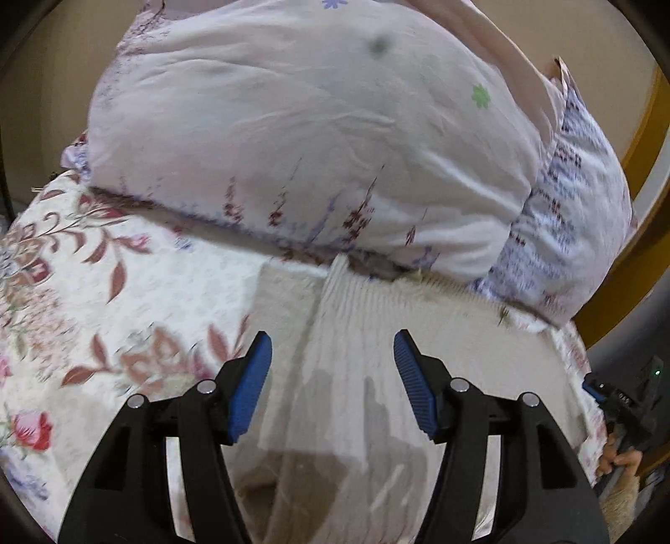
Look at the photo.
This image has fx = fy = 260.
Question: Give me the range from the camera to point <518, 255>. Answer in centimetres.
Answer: 32.0cm

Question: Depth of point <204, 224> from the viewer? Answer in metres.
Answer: 0.227m

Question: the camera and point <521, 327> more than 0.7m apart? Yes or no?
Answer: No

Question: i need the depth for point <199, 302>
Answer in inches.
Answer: 6.9in

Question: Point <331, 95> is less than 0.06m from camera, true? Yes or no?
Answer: No

